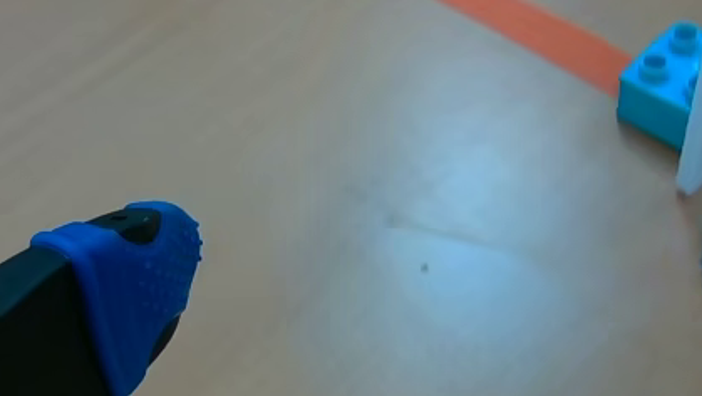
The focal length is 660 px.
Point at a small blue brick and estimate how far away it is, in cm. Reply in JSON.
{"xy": [662, 83], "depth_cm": 20.8}
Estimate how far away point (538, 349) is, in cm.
18.6
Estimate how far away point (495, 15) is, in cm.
26.0
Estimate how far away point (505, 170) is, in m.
0.220
